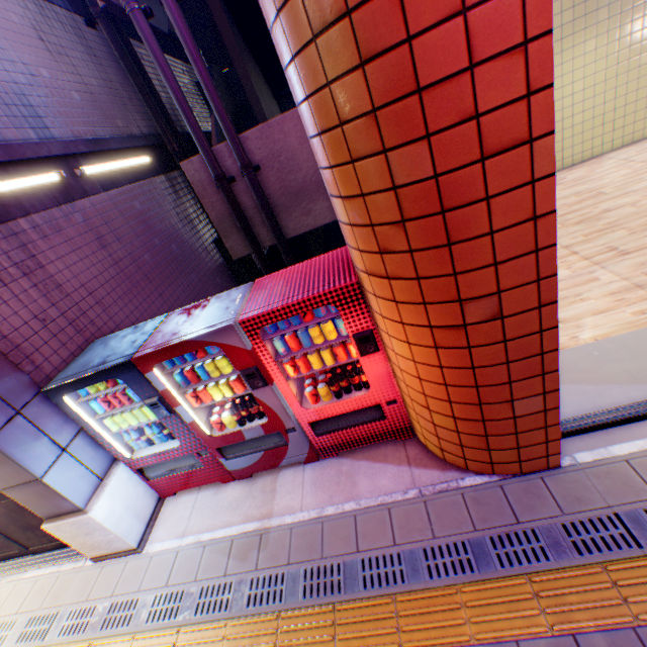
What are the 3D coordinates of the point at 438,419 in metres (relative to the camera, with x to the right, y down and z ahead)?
(1.03, 0.85, 2.89)

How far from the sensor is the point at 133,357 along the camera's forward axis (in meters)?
3.07

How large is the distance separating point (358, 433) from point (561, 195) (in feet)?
24.3

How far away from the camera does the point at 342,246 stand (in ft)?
33.1

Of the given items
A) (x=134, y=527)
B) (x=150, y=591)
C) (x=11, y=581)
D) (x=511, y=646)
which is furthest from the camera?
(x=11, y=581)

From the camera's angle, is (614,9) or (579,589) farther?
(614,9)

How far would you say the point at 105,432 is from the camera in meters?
3.72

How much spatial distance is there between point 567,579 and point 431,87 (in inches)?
127

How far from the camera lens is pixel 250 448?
12.3 ft

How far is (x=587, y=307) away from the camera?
4277 millimetres

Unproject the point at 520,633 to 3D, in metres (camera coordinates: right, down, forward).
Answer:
(1.31, 2.07, 2.16)

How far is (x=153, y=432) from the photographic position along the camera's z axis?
152 inches

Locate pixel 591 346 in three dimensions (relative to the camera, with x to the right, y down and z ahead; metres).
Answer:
(3.13, 0.26, 3.77)

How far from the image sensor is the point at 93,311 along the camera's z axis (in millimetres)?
4379

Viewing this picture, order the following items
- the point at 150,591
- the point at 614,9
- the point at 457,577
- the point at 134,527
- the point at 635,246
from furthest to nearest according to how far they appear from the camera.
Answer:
the point at 614,9 > the point at 635,246 > the point at 134,527 > the point at 150,591 > the point at 457,577

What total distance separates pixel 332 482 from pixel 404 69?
3612 mm

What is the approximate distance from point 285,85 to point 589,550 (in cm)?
1272

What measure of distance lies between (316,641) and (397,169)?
3.42 meters

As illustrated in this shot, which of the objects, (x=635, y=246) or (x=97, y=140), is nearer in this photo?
(x=635, y=246)

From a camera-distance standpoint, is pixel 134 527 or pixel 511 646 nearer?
pixel 511 646

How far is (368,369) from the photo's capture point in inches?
123

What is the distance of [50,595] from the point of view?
147 inches

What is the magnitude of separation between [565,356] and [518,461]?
66.7 inches
